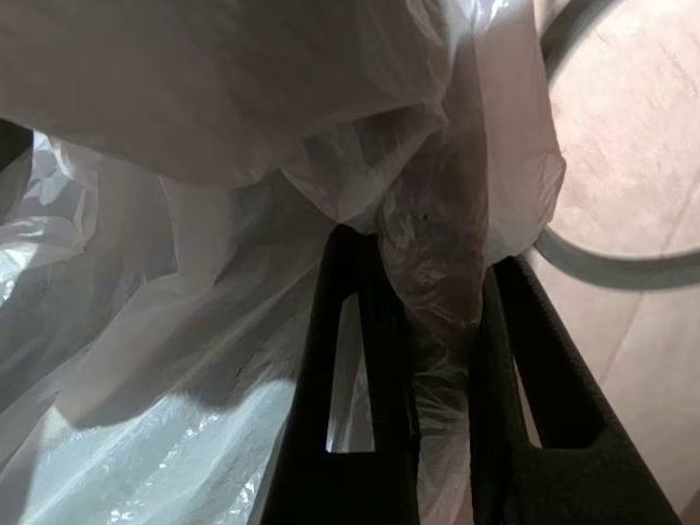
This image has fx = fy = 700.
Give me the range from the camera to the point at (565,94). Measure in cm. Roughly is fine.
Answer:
39 centimetres from the camera.
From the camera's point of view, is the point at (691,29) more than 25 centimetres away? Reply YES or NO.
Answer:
YES.
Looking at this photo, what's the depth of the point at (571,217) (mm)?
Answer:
454 millimetres from the camera.
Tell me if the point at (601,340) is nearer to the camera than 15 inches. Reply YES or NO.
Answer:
NO.
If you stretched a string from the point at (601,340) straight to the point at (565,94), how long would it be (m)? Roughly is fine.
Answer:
About 0.23 metres apart.
